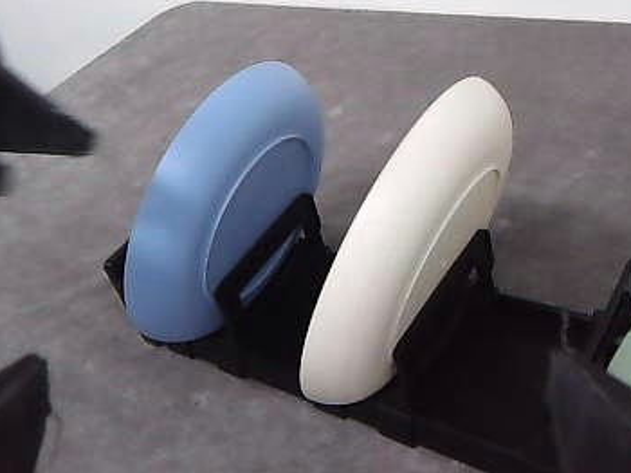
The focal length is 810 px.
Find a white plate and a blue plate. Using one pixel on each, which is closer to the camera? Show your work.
White plate: pixel (435, 194), depth ~ 37.8 cm
Blue plate: pixel (242, 157), depth ~ 47.7 cm
Comparison: 37.8 < 47.7
Closer: white plate
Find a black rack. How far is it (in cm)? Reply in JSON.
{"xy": [464, 398], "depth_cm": 47.7}
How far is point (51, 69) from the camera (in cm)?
152.6
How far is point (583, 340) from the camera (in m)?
0.483
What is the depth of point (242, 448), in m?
0.503
